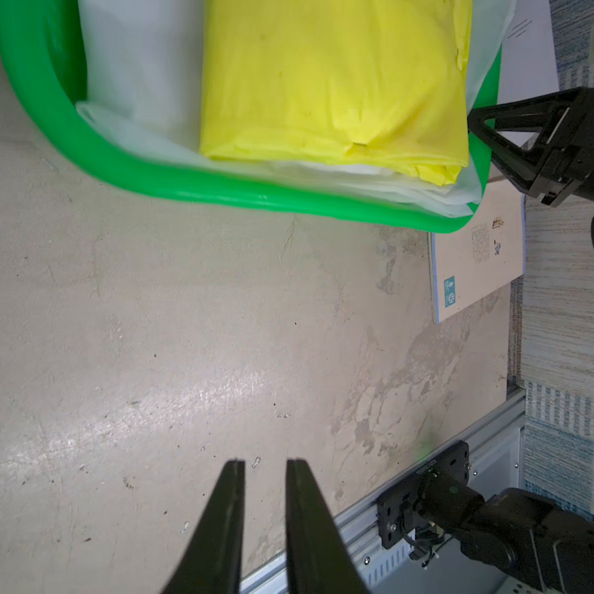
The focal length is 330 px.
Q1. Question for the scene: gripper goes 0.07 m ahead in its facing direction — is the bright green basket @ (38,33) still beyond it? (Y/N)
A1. Y.

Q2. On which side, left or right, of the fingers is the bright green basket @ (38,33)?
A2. Left.

